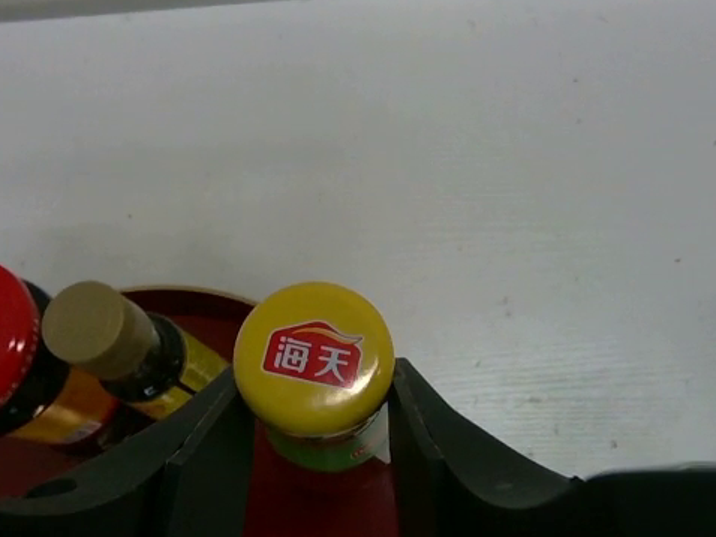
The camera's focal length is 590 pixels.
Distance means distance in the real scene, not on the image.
1. How far is the point at (x=691, y=237) located from the point at (x=93, y=491)? Roughly is fine. Tell me briefly.
Just about 0.37 metres.
2. How far is the point at (x=553, y=109) located from the point at (x=267, y=531)? Roughly is fine. Tell me briefly.
Just about 0.31 metres.
3. How far is the point at (x=571, y=443) located from the point at (x=424, y=356)? Roughly is fine. Tell me briefly.
Just about 0.09 metres.
4. I'm trying to figure out if the point at (x=267, y=531) or the point at (x=691, y=237) is closer to the camera. Which? Tell me briefly.
the point at (x=267, y=531)
5. Can you tell how far the point at (x=93, y=491) is from the camera? Roughly is fine. Tell me briefly.
It's about 0.07 metres away.
